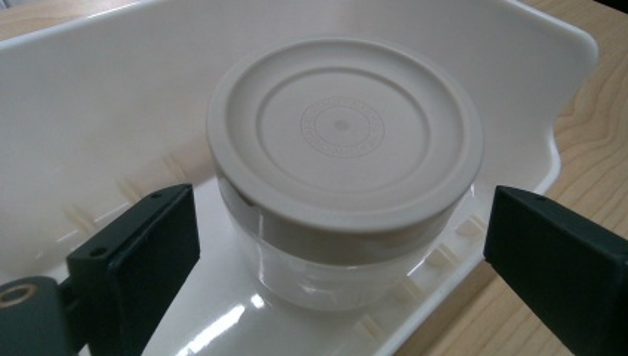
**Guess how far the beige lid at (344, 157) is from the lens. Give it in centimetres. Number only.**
8.9

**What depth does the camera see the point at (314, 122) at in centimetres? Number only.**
9.7

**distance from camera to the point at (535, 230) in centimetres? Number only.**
7.6

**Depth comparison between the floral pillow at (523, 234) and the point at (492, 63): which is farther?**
not in the image

